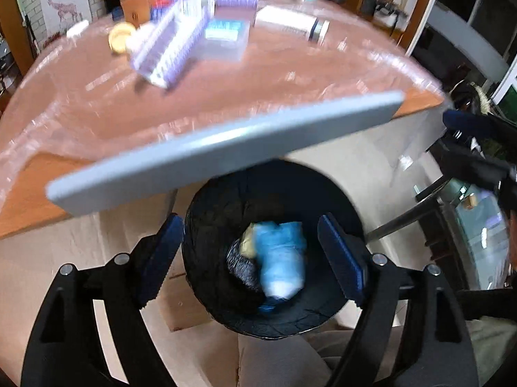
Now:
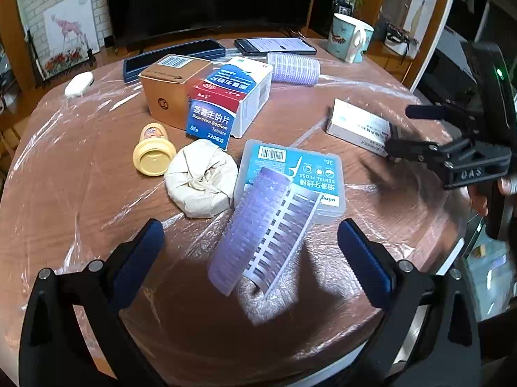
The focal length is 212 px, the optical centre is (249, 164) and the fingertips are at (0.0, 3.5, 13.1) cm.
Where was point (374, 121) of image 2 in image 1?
[299, 17]
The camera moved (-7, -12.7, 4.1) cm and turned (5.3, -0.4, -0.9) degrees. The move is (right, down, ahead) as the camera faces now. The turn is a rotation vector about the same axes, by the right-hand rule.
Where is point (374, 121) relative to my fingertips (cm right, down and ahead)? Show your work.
Same point in image 1: (299, 17)
Lens distortion: too large to triangulate
Estimated depth ~ 21.4 cm
Right of the camera ~ 14.7 cm
Down from the camera ~ -5.1 cm
From the fingertips = (right, down, depth) - fingertips = (14.7, -5.1, 21.4) - (0.0, 3.5, 13.1) = (14.7, -8.6, 8.3) cm
Between the fingers? no
